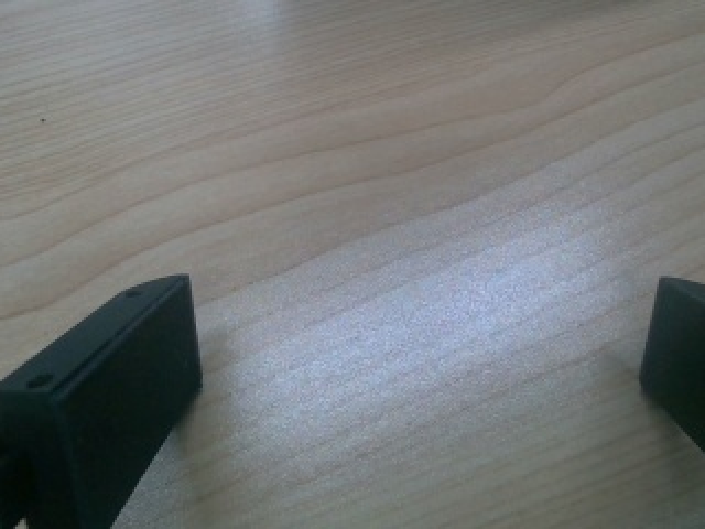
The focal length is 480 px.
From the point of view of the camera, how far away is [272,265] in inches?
4.39

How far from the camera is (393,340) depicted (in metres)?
0.102

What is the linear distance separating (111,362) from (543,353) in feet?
0.262

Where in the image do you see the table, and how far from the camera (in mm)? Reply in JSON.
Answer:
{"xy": [375, 166], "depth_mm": 123}

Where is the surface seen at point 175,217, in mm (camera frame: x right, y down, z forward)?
(-43, -12, 119)

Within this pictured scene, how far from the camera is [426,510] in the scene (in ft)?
0.285

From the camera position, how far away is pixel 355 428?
9.4 cm

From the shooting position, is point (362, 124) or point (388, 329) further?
point (362, 124)

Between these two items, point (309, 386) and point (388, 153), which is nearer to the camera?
point (309, 386)

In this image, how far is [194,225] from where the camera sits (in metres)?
0.118

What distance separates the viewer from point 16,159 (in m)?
0.130

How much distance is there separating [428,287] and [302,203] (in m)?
0.037

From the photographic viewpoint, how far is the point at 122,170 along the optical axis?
126 mm

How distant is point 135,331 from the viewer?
0.070 m

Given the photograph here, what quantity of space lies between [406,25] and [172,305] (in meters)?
0.116

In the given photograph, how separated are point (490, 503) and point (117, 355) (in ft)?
0.225

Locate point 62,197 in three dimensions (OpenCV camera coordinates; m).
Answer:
(-0.072, -0.017, 0.123)

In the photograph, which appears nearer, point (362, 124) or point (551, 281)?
point (551, 281)
